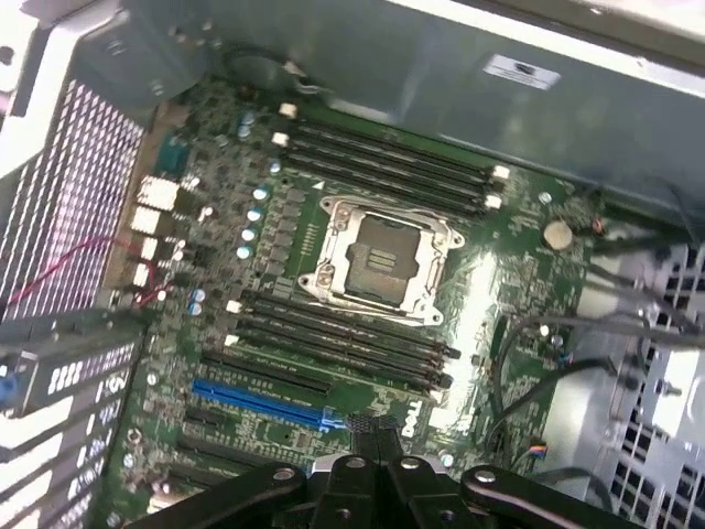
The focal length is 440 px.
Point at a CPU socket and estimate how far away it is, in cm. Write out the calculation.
Pixel: (382, 256)
Endpoints: (323, 243), (440, 276)
Apparent size = √((440 - 323)² + (276 - 243)²) = 122 px
True size ≈ 8.4 cm
Depth = focal length · true size / apparent size = 440 · 8.4 / 122 = 30.3 cm
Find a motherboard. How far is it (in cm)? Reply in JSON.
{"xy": [348, 261], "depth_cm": 29.8}
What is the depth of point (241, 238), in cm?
30.2
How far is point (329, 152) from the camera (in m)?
0.30
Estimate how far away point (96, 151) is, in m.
0.22
